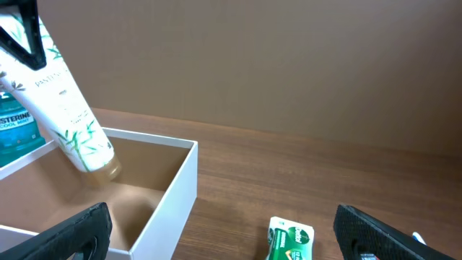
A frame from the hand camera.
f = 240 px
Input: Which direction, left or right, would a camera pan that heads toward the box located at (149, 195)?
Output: left
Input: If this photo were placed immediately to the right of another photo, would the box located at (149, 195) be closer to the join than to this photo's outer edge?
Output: yes
